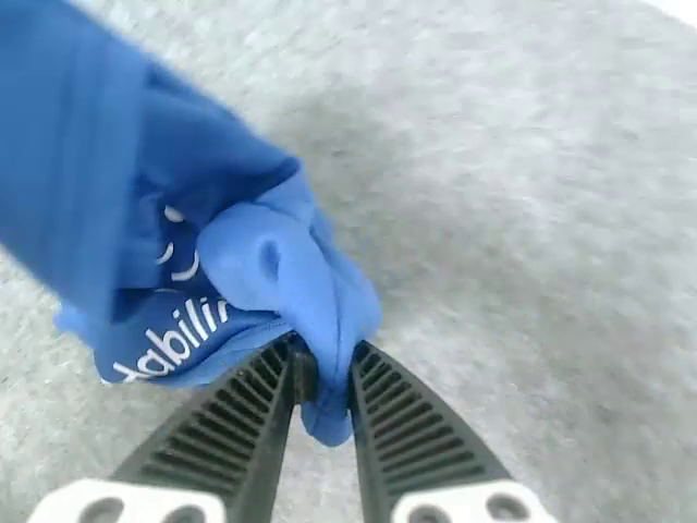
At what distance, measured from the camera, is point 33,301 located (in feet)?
0.929

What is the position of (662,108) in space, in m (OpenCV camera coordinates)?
(0.198, -0.100, 0.322)

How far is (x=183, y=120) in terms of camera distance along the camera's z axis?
0.427 ft

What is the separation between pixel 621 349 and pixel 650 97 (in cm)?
16.6

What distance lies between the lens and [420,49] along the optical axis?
0.321 m

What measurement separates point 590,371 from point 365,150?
7.46 inches

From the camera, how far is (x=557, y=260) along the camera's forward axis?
302 mm

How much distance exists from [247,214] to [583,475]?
0.819 feet

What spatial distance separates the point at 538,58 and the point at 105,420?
34.4cm

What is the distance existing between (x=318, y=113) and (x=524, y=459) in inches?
9.46

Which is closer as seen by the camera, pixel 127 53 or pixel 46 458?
pixel 127 53

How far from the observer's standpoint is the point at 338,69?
0.316 meters

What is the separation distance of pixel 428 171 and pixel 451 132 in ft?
0.100

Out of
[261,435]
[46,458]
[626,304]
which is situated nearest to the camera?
[261,435]

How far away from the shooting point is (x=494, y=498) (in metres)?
0.074

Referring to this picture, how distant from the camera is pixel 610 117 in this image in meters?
0.319

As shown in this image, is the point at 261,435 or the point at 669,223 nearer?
the point at 261,435

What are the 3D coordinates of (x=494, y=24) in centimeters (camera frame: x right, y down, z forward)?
(9.0, -15.7, 32.6)

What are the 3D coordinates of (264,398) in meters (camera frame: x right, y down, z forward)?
(-0.021, 0.030, 0.107)

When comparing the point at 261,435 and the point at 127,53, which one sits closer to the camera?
the point at 261,435

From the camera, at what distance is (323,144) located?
30.8 centimetres

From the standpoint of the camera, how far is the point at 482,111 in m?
0.316

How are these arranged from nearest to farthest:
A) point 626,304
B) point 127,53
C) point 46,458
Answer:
point 127,53 → point 46,458 → point 626,304
